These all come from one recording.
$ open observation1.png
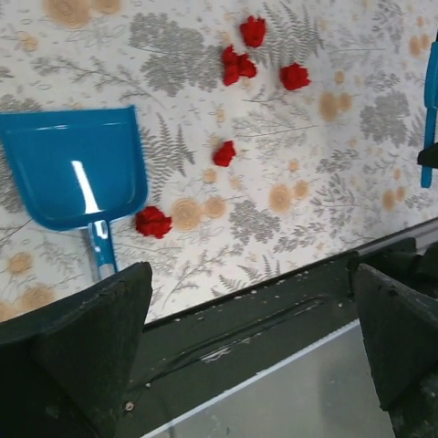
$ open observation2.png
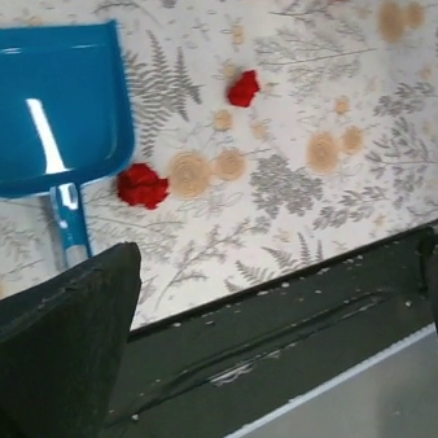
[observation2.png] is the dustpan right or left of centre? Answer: Left
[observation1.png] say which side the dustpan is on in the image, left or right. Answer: Left
